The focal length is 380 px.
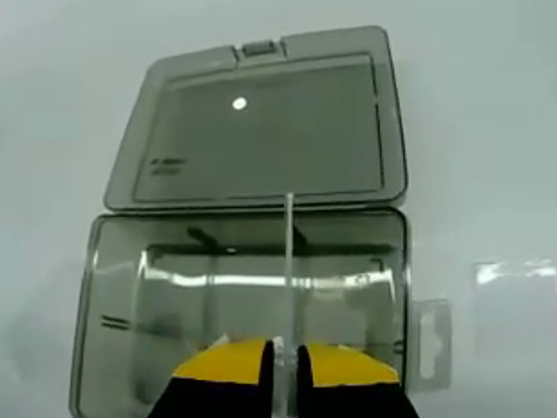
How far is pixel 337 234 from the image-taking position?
18.4cm

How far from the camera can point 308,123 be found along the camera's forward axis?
201 mm

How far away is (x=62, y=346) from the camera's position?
8.88 inches

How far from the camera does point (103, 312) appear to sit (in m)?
0.190

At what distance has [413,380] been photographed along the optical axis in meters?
0.129

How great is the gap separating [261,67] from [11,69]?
1.251ft

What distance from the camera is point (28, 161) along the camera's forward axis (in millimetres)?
302

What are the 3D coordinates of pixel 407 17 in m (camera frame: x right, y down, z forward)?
(0.093, -0.136, 0.238)

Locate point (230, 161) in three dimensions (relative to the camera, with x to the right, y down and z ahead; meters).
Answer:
(-0.026, -0.025, 0.206)

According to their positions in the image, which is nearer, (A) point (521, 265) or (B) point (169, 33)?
(A) point (521, 265)

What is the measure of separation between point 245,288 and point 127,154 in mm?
106

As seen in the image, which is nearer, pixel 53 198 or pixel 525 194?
pixel 525 194

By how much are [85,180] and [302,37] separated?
0.626 ft

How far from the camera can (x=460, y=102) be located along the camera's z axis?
0.206m

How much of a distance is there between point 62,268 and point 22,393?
0.362 feet

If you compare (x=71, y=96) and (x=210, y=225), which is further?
(x=71, y=96)

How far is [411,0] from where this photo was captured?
0.796 feet
